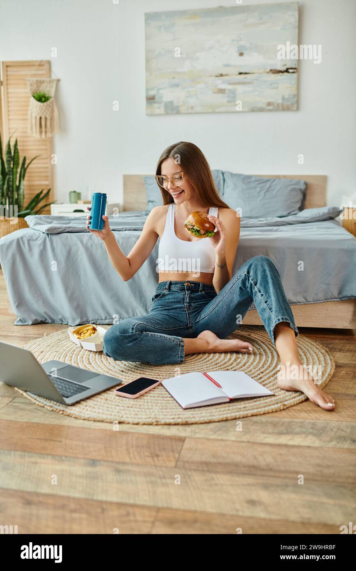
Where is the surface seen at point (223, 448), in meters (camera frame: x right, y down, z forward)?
(0.13, 0.47, 1.46)

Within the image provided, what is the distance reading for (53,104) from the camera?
192 inches

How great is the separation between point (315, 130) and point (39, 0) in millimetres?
2886

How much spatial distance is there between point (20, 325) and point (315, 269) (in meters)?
1.61

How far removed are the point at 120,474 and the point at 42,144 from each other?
436cm

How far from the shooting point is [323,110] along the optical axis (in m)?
4.46

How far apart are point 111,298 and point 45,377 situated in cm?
112

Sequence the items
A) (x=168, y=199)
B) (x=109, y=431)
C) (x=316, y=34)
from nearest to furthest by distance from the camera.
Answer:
(x=109, y=431), (x=168, y=199), (x=316, y=34)

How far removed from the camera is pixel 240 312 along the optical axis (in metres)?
2.11

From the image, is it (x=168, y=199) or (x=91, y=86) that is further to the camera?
(x=91, y=86)

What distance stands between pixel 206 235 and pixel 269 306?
15.5 inches

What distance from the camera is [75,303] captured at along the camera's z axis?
275 cm

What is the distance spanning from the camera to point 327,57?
173 inches

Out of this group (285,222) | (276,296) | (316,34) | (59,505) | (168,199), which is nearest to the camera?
(59,505)

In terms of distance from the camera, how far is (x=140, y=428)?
1590mm

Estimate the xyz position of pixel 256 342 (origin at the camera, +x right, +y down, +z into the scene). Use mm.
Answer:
(372, 270, 2412)

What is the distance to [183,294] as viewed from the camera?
2.20 m

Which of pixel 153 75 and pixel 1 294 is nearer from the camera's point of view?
pixel 1 294

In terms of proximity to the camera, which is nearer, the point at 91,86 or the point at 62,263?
the point at 62,263

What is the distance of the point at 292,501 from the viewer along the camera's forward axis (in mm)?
1214

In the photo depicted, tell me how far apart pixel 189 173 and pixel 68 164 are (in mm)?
3204

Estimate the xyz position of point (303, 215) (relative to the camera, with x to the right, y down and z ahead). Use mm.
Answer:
(872, -485, 3539)

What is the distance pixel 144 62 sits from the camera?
15.5 ft
